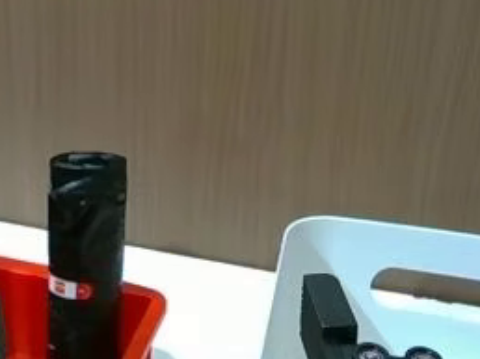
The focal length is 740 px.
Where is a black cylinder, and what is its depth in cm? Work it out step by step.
Pixel: (88, 196)
Edge pixels: (50, 286), (119, 287)
Size in the image = √((119 - 50)² + (287 - 286)²) = 69 px
Physical size ≈ 4.0 cm
Distance from the camera = focal length · physical size / size in the image = 740 · 4.0 / 69 = 42.9 cm
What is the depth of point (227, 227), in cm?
61.3
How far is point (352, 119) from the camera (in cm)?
54.9
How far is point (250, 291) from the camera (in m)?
0.587
